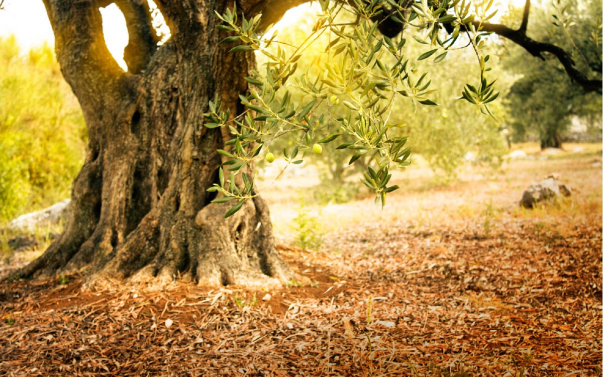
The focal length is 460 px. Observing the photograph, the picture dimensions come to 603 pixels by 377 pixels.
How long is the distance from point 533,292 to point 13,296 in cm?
526

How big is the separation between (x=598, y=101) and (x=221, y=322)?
18.2 metres

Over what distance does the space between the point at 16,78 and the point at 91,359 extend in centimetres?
989

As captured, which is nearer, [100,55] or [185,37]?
[185,37]

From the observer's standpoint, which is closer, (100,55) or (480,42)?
(480,42)

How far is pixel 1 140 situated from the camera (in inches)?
380

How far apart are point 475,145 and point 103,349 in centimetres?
1358

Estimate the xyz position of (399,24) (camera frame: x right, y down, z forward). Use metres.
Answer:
(0.97, -1.62, 4.56)

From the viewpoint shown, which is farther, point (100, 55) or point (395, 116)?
point (395, 116)

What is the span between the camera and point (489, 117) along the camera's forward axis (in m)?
14.3

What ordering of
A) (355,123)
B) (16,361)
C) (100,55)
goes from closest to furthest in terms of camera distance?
(355,123)
(16,361)
(100,55)

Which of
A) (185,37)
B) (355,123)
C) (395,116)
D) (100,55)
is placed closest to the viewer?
(355,123)

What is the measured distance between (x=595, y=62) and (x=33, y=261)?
711 centimetres

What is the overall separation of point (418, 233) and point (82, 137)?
386 inches

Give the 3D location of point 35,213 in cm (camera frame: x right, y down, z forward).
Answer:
(-564, 53, 977)

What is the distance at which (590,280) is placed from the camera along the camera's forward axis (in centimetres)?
480

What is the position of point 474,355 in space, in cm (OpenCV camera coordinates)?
(120, 116, 320)

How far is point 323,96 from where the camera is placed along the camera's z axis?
2.42 metres

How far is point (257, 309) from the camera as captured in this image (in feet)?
13.2

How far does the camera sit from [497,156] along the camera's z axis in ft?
50.1

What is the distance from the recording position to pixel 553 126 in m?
22.4

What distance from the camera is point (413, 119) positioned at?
13.1 m

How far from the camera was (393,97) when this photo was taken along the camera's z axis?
212 cm
